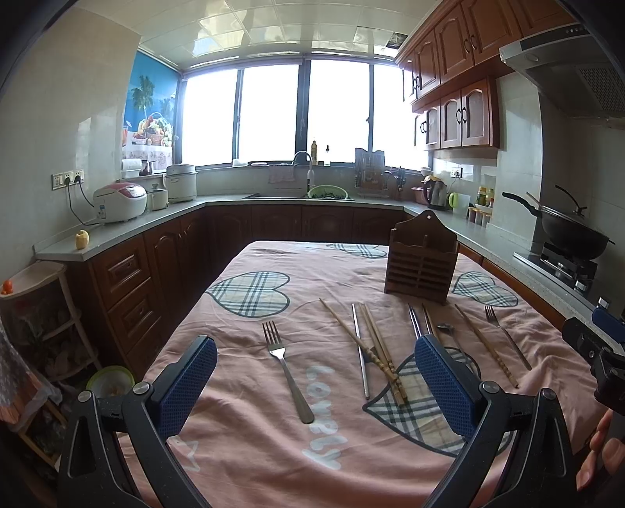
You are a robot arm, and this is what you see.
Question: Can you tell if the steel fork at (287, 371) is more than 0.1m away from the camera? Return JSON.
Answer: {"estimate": true}

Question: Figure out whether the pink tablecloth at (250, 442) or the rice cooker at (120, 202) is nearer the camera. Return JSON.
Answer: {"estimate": "pink tablecloth"}

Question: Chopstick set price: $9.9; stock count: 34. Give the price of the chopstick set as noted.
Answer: $9.9

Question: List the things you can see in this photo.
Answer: Forks, chopsticks, a slatted wooden holder, a pink cloth with plaid hearts, a wok on a stove, a kettle, a rice cooker, cabinets and windows are in view.

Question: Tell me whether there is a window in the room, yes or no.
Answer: Yes, there is.

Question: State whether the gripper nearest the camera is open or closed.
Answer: The gripper is open.

